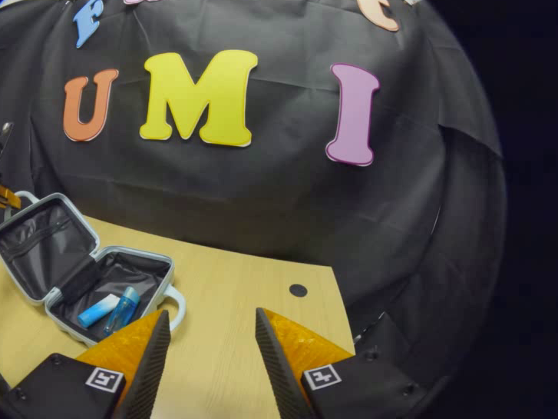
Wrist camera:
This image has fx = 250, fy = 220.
Need depth of pixel (203,304) from the camera. Measure in mm.
545mm
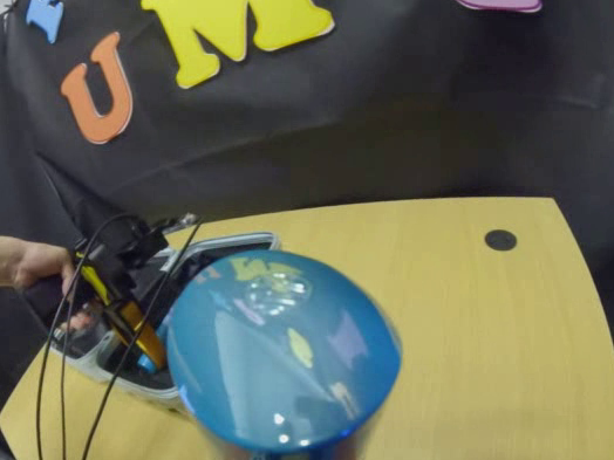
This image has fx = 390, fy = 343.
Need depth of pixel (129,173) from the camera. Measure in mm.
969mm
